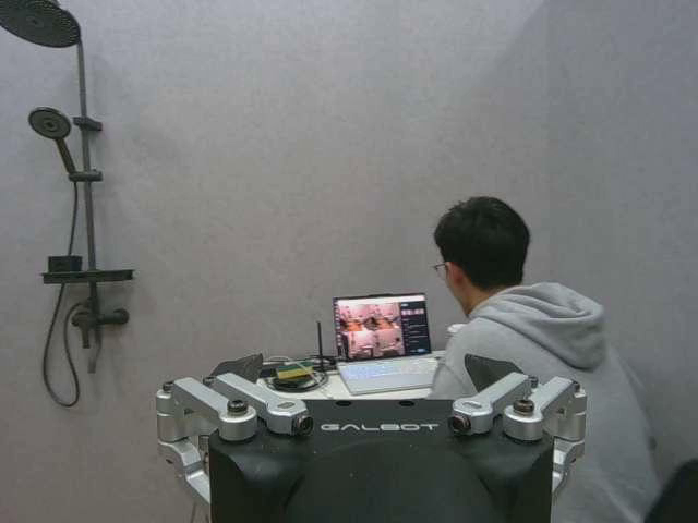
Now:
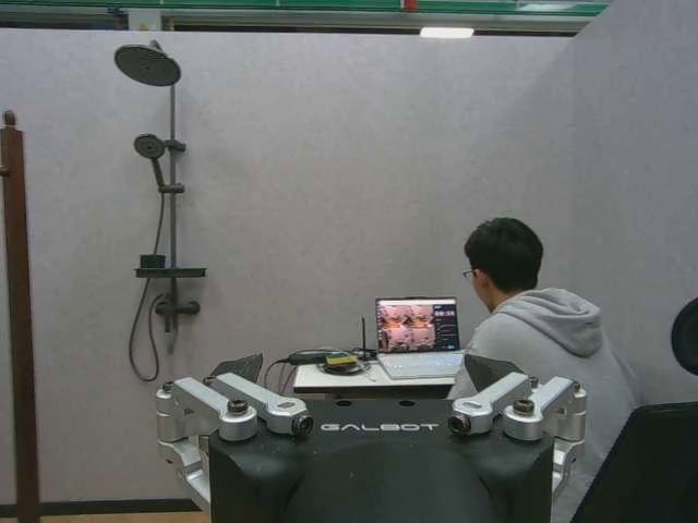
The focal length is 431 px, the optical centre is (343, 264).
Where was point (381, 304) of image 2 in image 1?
[339, 304]
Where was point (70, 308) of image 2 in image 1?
out of view
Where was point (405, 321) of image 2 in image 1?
[368, 323]
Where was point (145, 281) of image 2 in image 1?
[59, 288]
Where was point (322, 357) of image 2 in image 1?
[271, 370]
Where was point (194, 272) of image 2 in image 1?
[118, 275]
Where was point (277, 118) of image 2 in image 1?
[212, 90]
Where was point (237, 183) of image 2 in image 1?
[166, 168]
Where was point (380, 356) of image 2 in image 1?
[339, 365]
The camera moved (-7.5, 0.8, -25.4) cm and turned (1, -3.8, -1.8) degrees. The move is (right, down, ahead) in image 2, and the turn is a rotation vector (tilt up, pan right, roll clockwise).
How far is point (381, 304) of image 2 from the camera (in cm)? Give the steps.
Match in image 1: (339, 304)
Lens distortion: small
Corrected for the turn = (339, 304) rotated by (-1, 3.8, 1.8) degrees = (366, 312)
Parallax in x = 366 - 381 = -15 px
Pixels from centre = 366 - 343 = 23 px
Depth = (focal length * move right - pixels from centre * move ahead) / parallax = (431 * (-7.5) - 23 * (-25.4)) / (-15) = (-3232.5 - (-584.2)) / (-15) = -2648.3 / (-15) = 176.6 cm
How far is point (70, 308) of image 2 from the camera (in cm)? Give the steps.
Match in image 1: out of view, so can't triangulate
Depth ~ 193.1 cm
